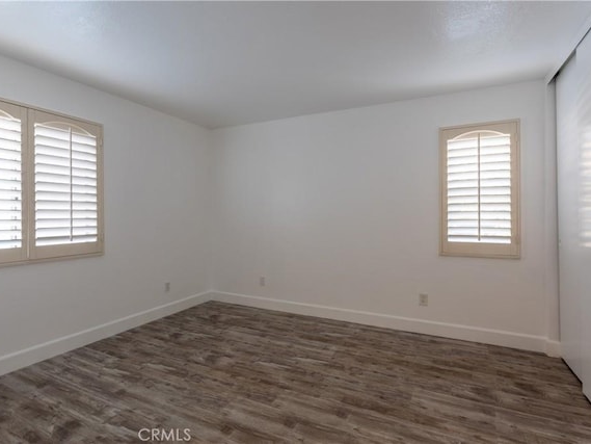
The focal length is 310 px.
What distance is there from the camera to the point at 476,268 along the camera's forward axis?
336cm

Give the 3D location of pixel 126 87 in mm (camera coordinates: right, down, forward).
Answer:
(-1781, -1406, 3248)

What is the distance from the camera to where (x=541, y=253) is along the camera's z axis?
313cm

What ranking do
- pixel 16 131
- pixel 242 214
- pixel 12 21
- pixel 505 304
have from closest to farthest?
pixel 12 21 < pixel 16 131 < pixel 505 304 < pixel 242 214

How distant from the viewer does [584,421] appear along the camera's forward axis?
6.83ft

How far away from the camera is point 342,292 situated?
402cm

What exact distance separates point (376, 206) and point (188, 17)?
270 centimetres

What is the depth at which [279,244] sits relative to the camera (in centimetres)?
442

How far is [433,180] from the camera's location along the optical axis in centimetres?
353

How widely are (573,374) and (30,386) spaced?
4.37 m

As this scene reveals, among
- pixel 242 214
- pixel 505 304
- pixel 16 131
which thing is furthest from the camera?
pixel 242 214

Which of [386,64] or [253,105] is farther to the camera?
[253,105]

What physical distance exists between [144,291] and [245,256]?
4.71 feet

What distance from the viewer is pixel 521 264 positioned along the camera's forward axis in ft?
10.5

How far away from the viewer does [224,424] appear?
1.99 meters

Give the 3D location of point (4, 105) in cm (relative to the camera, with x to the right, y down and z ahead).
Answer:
(-244, -97, 256)

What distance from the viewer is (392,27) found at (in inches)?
88.6

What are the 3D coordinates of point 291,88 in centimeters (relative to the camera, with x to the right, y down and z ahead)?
(-5, -140, 331)

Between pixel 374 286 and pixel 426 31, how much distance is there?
2.65 meters

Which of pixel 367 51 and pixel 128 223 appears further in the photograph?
pixel 128 223

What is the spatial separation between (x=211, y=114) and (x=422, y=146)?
268 centimetres

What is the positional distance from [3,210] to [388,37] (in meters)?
3.38

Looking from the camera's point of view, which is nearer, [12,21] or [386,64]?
[12,21]
